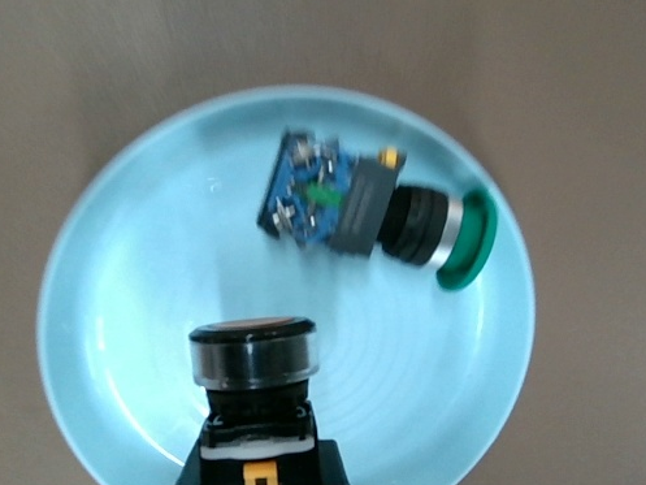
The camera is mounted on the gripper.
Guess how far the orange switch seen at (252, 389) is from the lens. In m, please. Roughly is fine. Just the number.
0.13
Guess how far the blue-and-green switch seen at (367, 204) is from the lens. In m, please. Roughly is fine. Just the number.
0.17
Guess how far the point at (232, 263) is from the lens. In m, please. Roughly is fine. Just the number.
0.19
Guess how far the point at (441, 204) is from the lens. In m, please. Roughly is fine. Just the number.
0.17
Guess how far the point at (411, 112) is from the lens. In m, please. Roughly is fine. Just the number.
0.19
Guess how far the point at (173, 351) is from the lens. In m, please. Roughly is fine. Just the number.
0.19
